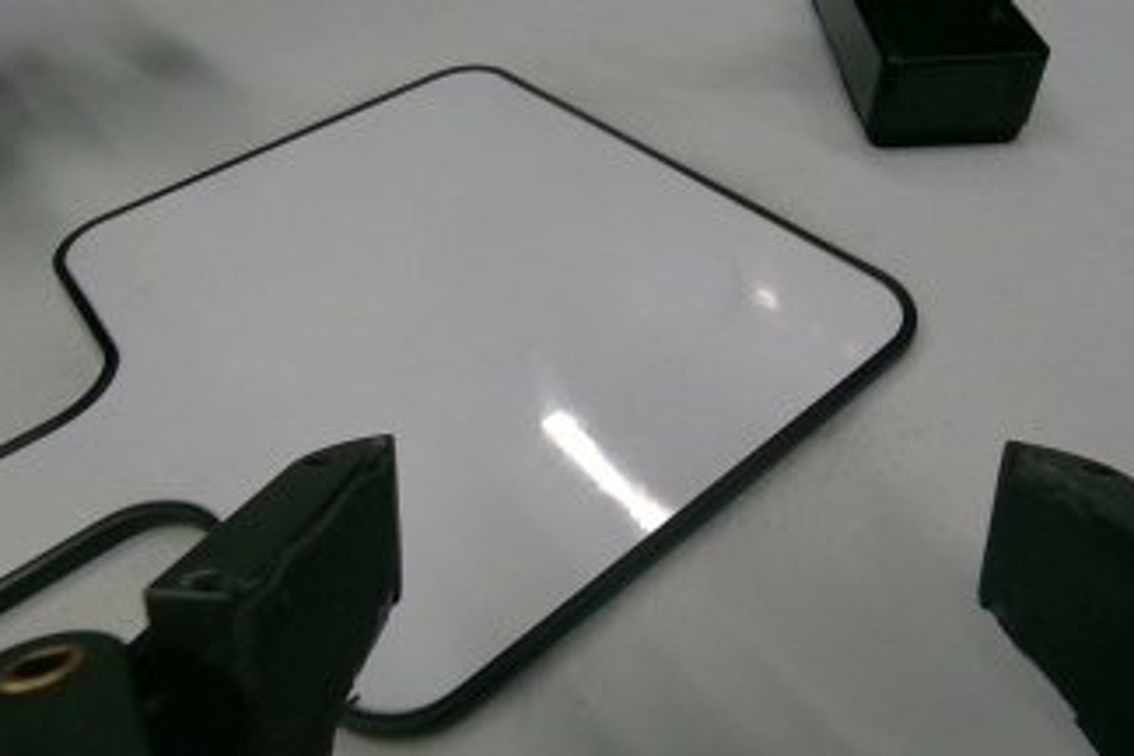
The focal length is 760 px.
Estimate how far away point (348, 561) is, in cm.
7.8
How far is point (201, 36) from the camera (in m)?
0.34
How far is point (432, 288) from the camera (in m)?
0.20
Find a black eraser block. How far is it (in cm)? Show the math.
Position in the image: (943, 61)
Opposite edges: (841, 73), (1041, 73)
Span in pixels = 1041 − 841 = 200 px
Actual span ≈ 6.0 cm
Depth = focal length × actual span ÷ span in pixels = 760 × 6.0 ÷ 200 = 22.8 cm
